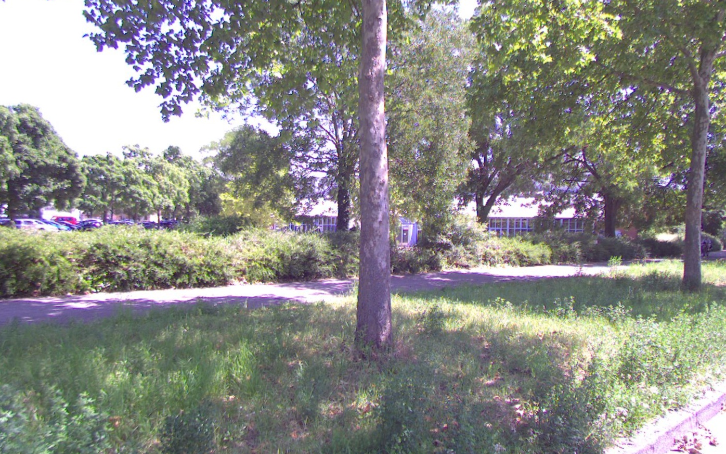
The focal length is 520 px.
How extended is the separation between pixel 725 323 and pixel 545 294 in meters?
4.47

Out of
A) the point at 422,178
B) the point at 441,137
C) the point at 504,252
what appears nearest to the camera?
the point at 441,137

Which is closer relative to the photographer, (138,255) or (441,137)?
(138,255)

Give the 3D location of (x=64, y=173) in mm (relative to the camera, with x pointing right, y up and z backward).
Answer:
(-22122, 3835, -37434)

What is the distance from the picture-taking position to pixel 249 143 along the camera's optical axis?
17.8m

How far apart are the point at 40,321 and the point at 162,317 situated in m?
1.49

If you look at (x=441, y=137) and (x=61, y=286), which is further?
(x=441, y=137)

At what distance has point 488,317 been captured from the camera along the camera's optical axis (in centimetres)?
797

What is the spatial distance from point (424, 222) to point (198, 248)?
10.5 meters

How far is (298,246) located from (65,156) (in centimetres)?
3125

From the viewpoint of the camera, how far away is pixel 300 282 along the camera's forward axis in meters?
13.3

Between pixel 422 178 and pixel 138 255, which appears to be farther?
pixel 422 178

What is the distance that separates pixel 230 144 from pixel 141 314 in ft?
43.8

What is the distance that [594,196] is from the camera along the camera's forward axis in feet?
125

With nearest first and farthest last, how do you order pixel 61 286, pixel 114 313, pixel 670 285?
pixel 114 313, pixel 61 286, pixel 670 285

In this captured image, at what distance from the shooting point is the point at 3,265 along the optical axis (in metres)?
9.27

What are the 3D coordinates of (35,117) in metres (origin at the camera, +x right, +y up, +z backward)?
(-23.12, 7.45, -35.71)

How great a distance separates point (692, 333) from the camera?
6.68 metres

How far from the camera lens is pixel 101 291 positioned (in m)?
10.4

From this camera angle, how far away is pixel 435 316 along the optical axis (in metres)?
8.15

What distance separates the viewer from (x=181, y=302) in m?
9.53

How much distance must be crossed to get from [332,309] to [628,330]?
4383 millimetres

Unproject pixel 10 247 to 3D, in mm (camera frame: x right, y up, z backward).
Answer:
(-6730, -364, -9589)
